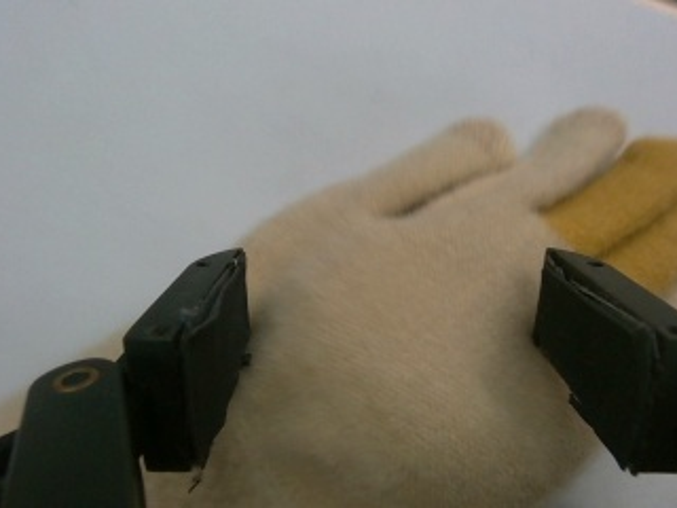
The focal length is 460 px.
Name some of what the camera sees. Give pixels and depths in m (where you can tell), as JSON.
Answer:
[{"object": "yellow-orange glove", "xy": [654, 202], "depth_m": 0.138}, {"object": "cream glove", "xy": [405, 360]}]

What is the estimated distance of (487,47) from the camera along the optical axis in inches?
7.15

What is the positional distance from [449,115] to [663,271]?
0.085m

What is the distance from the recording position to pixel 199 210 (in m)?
0.144

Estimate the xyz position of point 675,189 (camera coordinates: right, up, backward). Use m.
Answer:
(0.108, 0.021, -0.142)

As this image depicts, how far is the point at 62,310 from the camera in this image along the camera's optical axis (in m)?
0.130

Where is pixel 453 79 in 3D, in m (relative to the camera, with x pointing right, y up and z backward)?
(0.044, 0.066, -0.173)

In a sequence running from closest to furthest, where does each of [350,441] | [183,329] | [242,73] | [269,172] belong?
[183,329] < [350,441] < [269,172] < [242,73]

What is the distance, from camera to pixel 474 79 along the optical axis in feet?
0.568

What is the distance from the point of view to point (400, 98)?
0.547ft

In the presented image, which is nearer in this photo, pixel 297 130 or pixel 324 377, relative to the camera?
pixel 324 377

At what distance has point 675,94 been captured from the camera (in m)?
0.173

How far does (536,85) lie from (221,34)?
0.124 metres

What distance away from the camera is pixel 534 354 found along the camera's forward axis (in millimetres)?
103

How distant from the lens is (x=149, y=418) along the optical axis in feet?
0.220

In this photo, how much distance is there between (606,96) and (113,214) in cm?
18.2

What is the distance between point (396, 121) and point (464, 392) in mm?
100

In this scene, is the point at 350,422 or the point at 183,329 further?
the point at 350,422
